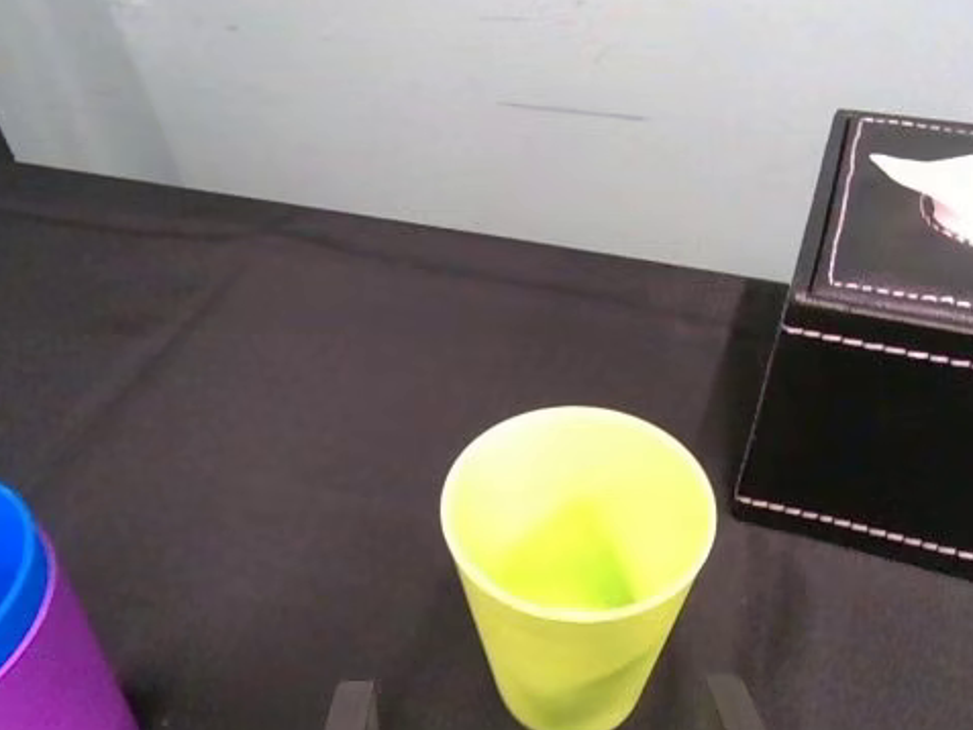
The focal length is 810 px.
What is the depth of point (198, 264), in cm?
41.7
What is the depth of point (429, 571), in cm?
27.6
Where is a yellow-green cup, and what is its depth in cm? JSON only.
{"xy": [576, 512], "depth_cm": 22.7}
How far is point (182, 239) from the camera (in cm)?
43.4
